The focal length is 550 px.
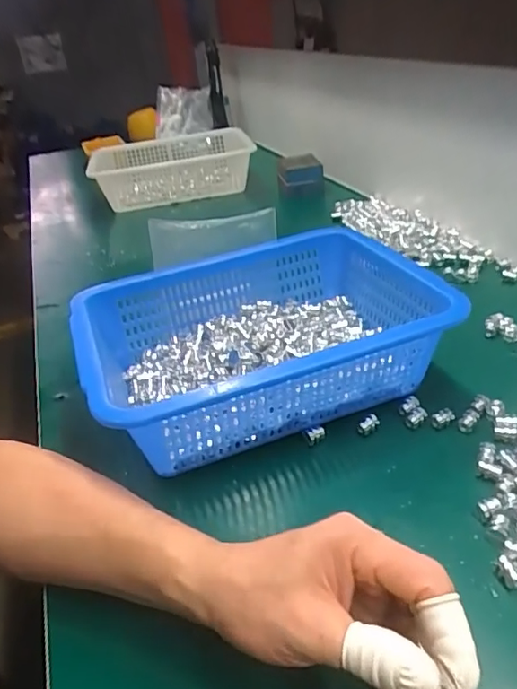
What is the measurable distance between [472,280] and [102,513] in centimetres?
51.3

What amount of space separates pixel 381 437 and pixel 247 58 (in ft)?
2.830

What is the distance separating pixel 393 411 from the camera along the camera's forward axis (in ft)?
1.552

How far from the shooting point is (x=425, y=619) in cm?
23.7

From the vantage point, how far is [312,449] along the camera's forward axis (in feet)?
1.470

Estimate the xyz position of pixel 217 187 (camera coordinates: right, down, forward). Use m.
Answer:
(-0.077, -0.296, 1.038)

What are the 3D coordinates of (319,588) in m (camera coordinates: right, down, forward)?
(0.028, 0.112, 0.254)

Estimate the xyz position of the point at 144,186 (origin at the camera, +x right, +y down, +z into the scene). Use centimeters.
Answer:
(-20.9, -28.9, 100.8)

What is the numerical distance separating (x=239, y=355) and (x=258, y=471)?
9.5cm

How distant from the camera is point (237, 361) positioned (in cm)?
46.2

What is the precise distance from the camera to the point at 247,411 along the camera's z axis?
41.1cm

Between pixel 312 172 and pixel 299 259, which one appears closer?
pixel 299 259

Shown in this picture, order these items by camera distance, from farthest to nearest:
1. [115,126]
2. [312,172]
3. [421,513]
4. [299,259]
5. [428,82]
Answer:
[115,126], [312,172], [428,82], [299,259], [421,513]

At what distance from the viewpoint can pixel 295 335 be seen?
50.4 centimetres

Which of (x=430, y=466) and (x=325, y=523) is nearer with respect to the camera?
(x=325, y=523)

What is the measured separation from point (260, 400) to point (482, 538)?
0.575 ft

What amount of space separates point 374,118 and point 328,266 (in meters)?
0.452

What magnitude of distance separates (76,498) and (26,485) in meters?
0.038

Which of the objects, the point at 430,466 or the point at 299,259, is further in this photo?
the point at 299,259

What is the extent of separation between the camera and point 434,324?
413 millimetres

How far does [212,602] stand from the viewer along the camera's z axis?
0.896ft

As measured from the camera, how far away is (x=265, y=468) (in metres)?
0.444

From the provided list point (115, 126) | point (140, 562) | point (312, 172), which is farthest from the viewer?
point (115, 126)
